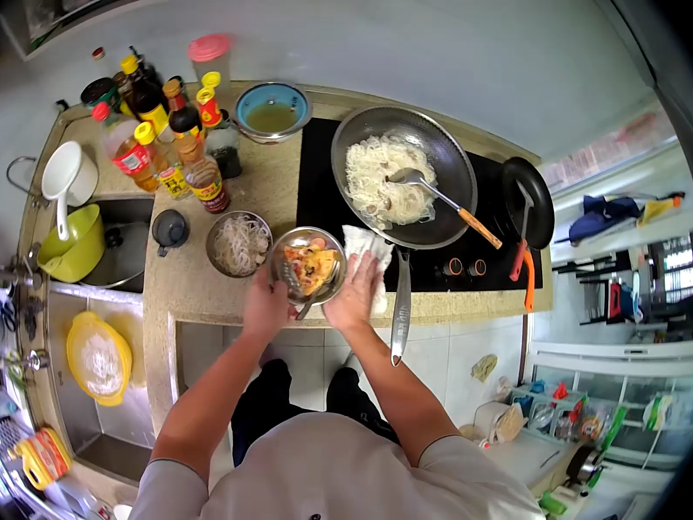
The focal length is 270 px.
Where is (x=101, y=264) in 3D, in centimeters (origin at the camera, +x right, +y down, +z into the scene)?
(-72.1, 1.8, 53.8)

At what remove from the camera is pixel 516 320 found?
1691 mm

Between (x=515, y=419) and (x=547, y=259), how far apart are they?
1.16 metres

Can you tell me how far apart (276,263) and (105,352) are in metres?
0.61

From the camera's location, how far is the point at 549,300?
76.4cm

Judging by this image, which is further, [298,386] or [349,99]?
[298,386]

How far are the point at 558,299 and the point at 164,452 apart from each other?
9.092 ft

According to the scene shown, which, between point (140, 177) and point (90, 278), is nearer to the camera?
point (140, 177)

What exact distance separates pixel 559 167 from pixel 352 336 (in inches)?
77.32

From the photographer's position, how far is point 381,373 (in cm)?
44.1

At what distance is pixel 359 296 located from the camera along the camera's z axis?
0.53 metres

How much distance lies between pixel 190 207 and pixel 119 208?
455 mm

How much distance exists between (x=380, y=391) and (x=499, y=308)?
48.5 cm

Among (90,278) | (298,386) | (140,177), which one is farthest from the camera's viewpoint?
(298,386)

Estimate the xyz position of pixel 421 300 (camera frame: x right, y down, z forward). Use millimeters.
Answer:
(185, 98, 633)

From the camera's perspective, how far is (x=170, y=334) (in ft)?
1.52

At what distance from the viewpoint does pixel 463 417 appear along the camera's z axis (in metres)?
1.54

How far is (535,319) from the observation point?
1765 mm

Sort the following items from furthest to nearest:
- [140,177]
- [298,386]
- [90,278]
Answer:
[298,386]
[90,278]
[140,177]

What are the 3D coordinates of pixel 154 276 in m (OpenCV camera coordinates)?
(-0.415, 0.038, 0.468)

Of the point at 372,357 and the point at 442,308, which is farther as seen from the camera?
the point at 442,308

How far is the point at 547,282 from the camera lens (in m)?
0.77

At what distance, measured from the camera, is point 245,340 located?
34.8 cm
